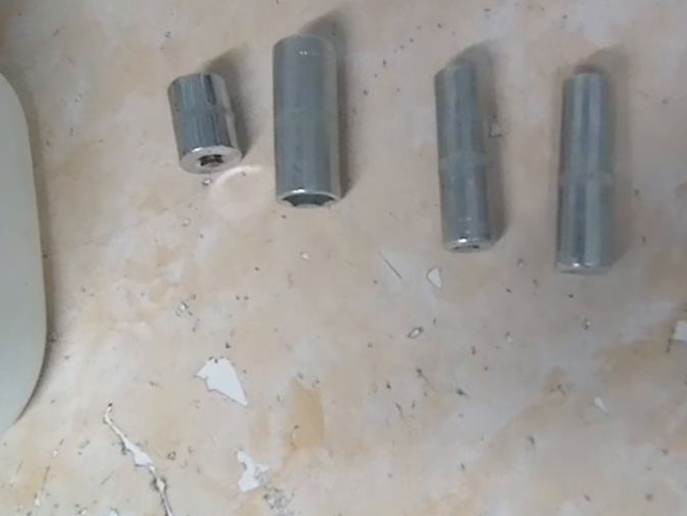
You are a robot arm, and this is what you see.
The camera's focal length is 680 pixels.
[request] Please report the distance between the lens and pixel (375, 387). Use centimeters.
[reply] It's roughly 20.2cm from the lens.
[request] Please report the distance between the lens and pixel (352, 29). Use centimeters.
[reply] It's roughly 22.2cm from the lens.
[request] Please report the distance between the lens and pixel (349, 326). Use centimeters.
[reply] It's roughly 20.9cm from the lens.
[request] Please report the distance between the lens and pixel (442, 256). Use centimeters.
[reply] It's roughly 19.9cm from the lens.
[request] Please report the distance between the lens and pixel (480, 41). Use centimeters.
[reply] It's roughly 20.3cm from the lens.
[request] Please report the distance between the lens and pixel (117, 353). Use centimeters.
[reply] It's roughly 24.6cm from the lens.
